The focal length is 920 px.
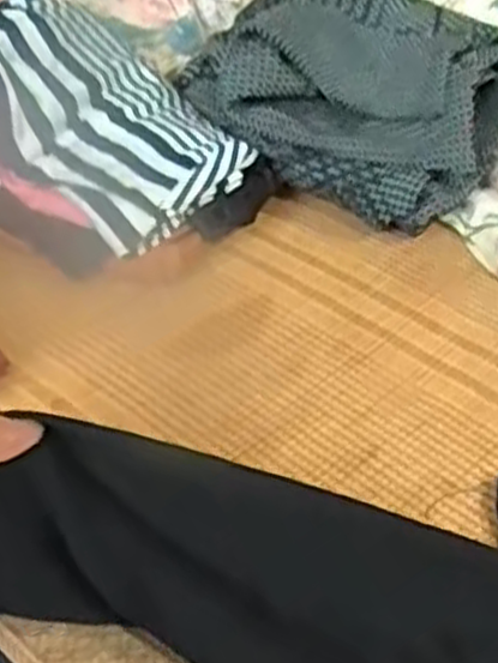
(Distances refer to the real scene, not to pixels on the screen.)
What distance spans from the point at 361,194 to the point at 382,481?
274mm

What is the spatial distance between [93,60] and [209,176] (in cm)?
14.4

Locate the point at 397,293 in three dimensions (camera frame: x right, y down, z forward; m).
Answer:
(0.117, -0.029, 0.724)

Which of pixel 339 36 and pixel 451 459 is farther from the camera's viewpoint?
pixel 339 36

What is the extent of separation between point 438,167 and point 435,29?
12.5 centimetres

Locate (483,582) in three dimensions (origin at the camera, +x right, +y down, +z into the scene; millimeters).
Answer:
(120, 129, 461)

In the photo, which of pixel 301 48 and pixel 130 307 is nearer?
pixel 130 307

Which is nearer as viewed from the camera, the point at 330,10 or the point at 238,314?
the point at 238,314

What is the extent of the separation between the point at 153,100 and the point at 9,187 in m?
0.136

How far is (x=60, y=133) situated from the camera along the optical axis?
71.8 cm

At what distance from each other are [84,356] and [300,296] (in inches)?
6.82

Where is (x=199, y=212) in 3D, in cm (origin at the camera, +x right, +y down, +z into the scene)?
(-3.8, -9.2, 73.4)

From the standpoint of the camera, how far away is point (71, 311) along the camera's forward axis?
69.0 cm

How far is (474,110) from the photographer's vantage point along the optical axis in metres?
0.748

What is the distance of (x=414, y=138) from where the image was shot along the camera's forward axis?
755 millimetres

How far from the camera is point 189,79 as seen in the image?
2.663ft

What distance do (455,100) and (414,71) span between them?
4.2cm

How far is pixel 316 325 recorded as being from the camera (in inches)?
27.09

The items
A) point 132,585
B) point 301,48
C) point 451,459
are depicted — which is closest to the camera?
point 132,585

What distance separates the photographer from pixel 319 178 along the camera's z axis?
765mm

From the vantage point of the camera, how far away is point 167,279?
70.6 cm

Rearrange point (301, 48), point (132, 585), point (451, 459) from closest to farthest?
point (132, 585)
point (451, 459)
point (301, 48)

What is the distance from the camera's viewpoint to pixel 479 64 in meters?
0.753
